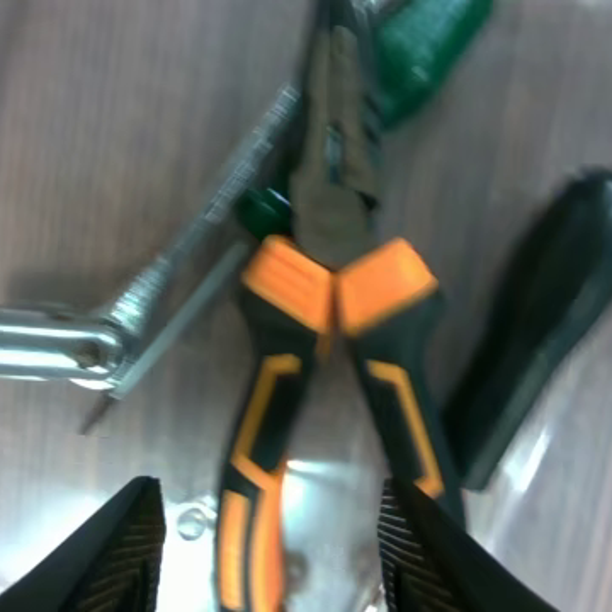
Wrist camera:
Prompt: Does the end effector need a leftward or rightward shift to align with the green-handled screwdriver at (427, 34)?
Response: Right

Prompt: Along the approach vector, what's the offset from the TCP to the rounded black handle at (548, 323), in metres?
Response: ~0.037 metres

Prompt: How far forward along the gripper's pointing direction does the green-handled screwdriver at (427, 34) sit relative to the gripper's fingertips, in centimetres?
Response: ~6.0 centimetres

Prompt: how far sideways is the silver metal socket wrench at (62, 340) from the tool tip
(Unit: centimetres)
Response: Left by 4.8 centimetres

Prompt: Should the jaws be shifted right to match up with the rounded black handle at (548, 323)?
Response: Yes

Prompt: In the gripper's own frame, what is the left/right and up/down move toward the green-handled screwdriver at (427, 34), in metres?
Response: Right by 0.033 metres, then up by 0.073 metres

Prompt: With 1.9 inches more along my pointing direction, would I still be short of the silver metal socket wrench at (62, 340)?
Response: No

